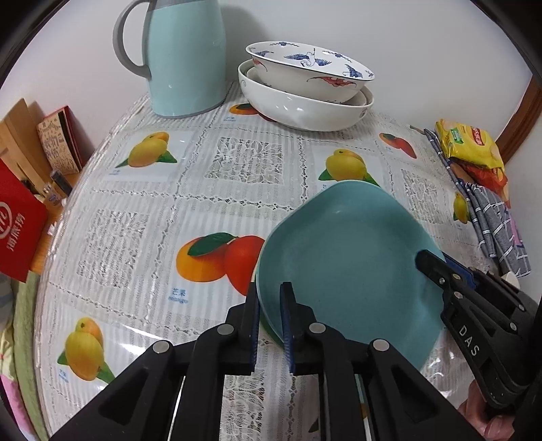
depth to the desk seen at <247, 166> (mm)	213
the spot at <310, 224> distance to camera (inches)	6
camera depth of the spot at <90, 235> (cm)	16
